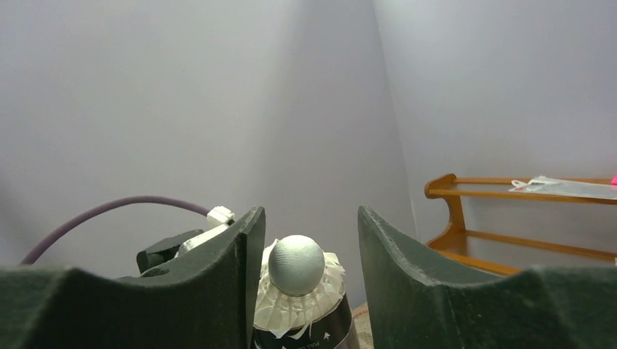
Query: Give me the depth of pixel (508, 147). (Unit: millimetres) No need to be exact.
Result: 679 millimeters.
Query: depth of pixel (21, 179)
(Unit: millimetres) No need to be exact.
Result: 568 millimeters.
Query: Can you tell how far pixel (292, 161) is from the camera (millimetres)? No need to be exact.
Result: 810 millimeters.
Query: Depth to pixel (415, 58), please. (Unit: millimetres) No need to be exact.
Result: 823 millimeters.
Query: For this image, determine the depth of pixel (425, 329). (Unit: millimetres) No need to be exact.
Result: 62 millimeters.
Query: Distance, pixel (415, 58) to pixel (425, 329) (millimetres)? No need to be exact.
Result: 870 millimeters.
